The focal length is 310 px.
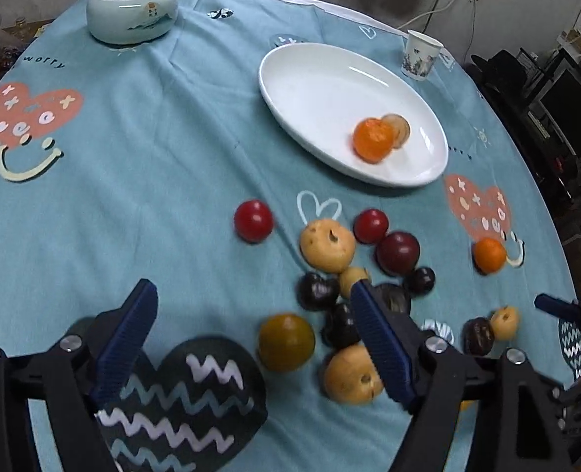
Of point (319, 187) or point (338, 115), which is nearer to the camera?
point (319, 187)

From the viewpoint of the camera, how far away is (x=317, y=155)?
27.7 centimetres

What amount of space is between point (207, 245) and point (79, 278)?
102mm

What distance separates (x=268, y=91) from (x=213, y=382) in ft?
0.924

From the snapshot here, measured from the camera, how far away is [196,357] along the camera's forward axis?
0.609ft

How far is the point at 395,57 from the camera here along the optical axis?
497 mm

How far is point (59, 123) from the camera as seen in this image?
22.1 cm

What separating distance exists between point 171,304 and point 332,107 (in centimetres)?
29.0

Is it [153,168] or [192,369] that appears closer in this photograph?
[192,369]

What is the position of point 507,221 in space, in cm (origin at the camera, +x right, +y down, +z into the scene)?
(32.9, -1.1, 37.4)

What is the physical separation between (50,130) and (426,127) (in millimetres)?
456

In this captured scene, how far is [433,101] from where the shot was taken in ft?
1.503

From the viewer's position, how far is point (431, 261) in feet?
0.957

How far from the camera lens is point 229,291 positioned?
0.713 feet

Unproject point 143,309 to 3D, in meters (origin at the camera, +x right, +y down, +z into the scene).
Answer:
(-0.051, 0.027, 0.097)

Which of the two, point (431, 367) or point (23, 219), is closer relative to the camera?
point (431, 367)

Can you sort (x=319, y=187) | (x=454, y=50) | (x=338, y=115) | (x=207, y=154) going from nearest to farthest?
(x=207, y=154)
(x=319, y=187)
(x=338, y=115)
(x=454, y=50)

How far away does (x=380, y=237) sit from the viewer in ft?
0.871

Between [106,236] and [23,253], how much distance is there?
0.243ft

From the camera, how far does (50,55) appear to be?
0.248 metres

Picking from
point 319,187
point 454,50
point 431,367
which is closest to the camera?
point 431,367

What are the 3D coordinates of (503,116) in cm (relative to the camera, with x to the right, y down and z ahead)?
(90.2, -44.6, 96.2)

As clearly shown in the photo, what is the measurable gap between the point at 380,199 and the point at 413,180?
1.55 inches
